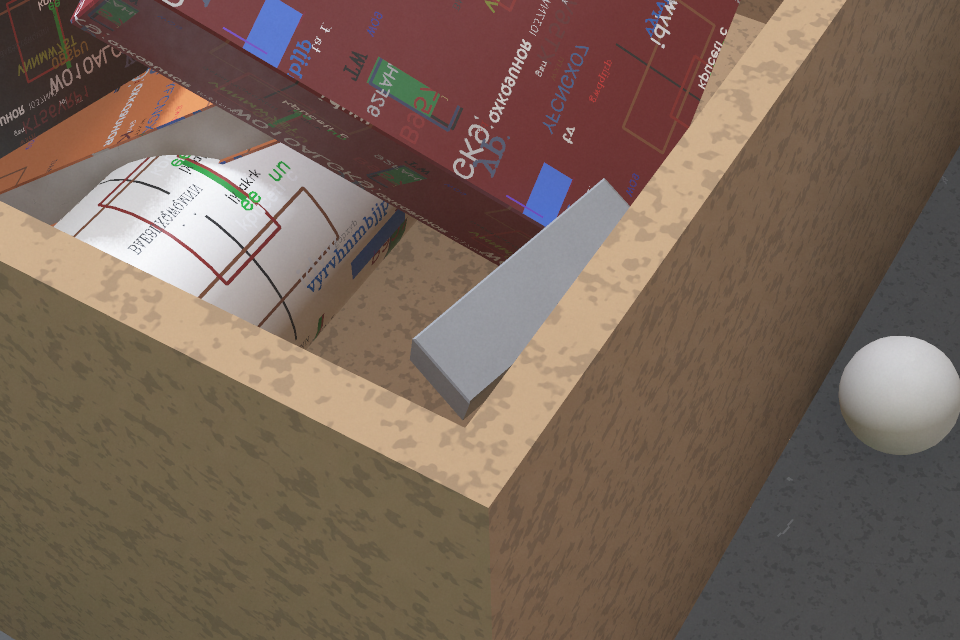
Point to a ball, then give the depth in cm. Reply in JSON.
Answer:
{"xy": [900, 395], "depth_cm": 48.4}

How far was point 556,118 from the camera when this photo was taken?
16.79 inches

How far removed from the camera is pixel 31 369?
0.309 metres

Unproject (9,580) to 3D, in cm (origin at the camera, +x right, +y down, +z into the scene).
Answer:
(-13.4, 7.4, 43.0)

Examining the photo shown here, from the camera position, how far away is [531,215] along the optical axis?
0.422 meters

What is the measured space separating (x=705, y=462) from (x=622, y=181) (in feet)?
0.293

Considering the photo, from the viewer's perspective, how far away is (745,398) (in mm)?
410

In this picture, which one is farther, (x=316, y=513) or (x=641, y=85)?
(x=641, y=85)

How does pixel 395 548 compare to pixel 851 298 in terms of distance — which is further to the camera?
pixel 851 298

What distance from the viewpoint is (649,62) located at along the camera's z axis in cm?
44.1

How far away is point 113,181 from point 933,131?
279 millimetres

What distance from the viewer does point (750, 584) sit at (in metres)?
0.482

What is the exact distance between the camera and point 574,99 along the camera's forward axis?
0.429m

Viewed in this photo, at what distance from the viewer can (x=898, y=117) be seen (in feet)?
1.462

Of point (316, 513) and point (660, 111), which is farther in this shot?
point (660, 111)

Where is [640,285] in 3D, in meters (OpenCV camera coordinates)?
(0.029, -0.006, 0.273)

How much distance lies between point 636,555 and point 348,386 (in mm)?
130

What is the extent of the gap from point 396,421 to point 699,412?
0.416ft
